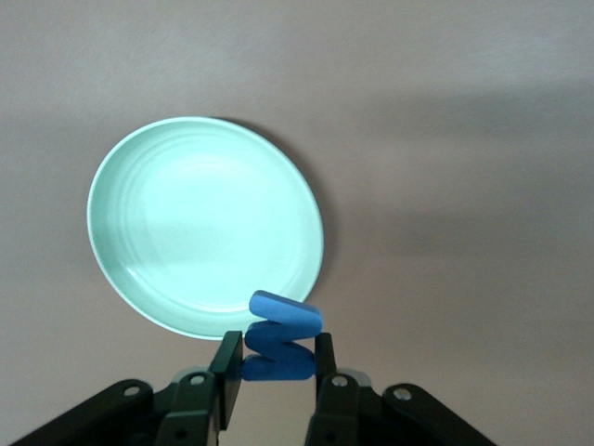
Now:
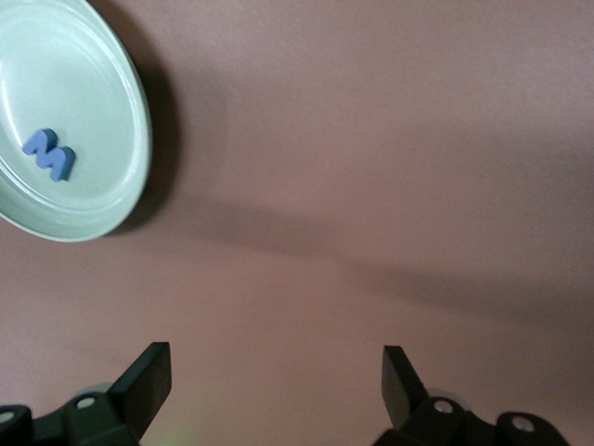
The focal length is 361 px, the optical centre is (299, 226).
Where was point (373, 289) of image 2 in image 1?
[512, 316]
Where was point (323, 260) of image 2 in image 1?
[467, 302]
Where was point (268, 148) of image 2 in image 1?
[413, 221]
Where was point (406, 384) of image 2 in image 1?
on the gripper
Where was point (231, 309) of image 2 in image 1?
[384, 361]
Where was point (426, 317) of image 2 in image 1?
[560, 329]
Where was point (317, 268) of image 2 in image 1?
[462, 309]
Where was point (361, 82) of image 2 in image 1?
[490, 157]
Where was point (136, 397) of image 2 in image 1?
on the gripper
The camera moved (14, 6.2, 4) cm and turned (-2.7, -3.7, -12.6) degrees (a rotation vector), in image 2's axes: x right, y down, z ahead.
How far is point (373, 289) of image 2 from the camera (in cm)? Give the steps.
Match in image 1: (512, 316)
Lens distortion: small
With the camera's turn undone = (512, 316) rotated by (2.7, 3.7, 12.6) degrees = (517, 349)
Shift in x = 517 - 373 = 144 px
Pixels from centre = 517 - 299 = 218 px
Depth = (focal length * move right - pixels from centre * move ahead) / shift = (361 * 14 - 218 * 4) / 144 = (5054 - 872) / 144 = 4182 / 144 = 29.0 cm
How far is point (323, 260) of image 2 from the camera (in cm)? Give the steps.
Match in image 1: (467, 302)
Lens distortion: small
With the camera's turn undone = (467, 302) rotated by (2.7, 3.7, 12.6) degrees = (475, 325)
Shift in x = 475 - 323 = 152 px
Pixels from centre = 475 - 299 = 176 px
Depth = (focal length * move right - pixels from centre * move ahead) / shift = (361 * 14 - 176 * 4) / 152 = (5054 - 704) / 152 = 4350 / 152 = 28.6 cm
